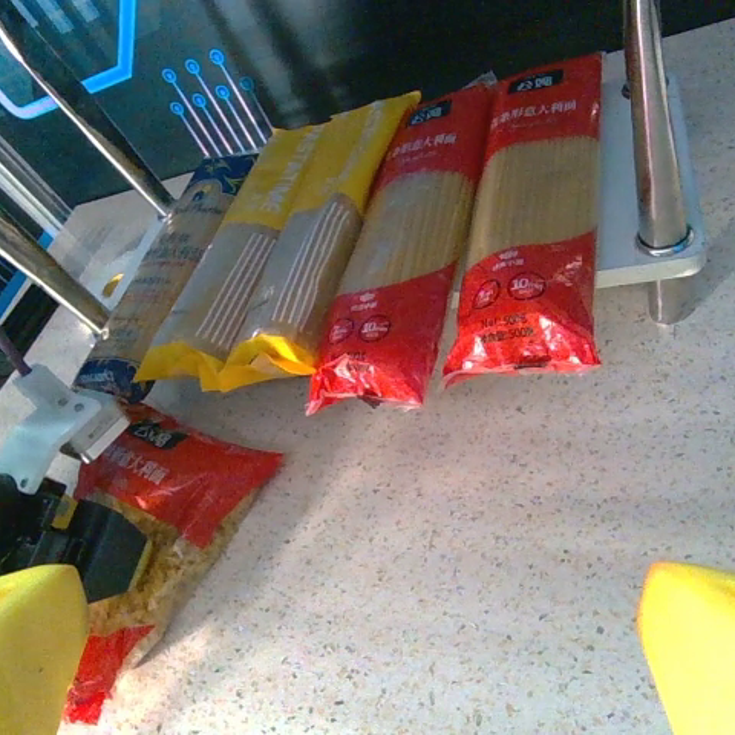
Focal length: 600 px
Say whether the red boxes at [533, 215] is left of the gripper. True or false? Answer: False
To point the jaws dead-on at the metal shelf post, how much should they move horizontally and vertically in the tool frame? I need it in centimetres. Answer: 14.3 right and 4.7 up
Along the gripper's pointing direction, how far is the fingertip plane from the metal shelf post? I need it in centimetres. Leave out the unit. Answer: 24.6
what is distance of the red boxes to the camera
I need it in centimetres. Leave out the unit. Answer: 36.4
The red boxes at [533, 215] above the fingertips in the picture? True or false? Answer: True
